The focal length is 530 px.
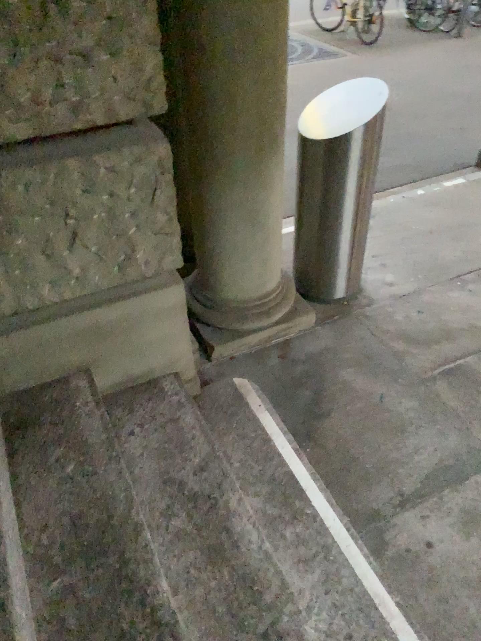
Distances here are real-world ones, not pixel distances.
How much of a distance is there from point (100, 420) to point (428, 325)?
1.74 m

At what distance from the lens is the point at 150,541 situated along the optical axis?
1499 mm

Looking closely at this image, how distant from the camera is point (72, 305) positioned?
5.59 feet

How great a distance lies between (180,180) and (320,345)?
1033 millimetres

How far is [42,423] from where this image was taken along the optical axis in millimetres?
1691

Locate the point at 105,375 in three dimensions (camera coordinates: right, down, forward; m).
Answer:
(-0.48, 0.22, 1.90)

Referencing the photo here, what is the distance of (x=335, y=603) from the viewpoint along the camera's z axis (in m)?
1.55

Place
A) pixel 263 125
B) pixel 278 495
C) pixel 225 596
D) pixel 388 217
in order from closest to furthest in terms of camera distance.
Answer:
pixel 225 596
pixel 278 495
pixel 263 125
pixel 388 217

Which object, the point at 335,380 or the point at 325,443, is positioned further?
the point at 335,380

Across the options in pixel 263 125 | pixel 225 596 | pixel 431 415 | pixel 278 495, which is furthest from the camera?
pixel 431 415

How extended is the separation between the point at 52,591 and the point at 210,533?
461 mm

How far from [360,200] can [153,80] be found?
1402mm

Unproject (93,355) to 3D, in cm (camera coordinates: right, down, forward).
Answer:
(-51, 15, 184)

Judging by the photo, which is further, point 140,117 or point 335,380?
point 335,380

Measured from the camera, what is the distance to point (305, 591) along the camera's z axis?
1.50 m

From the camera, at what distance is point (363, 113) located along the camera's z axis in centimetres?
228

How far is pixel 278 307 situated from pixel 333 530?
1.15 meters

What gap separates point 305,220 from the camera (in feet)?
8.34

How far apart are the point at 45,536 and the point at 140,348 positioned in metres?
0.71

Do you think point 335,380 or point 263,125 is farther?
point 335,380

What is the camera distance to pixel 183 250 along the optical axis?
7.97 ft

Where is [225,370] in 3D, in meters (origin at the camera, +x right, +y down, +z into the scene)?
(-0.06, 0.26, 2.45)

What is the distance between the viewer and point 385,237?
3365 mm
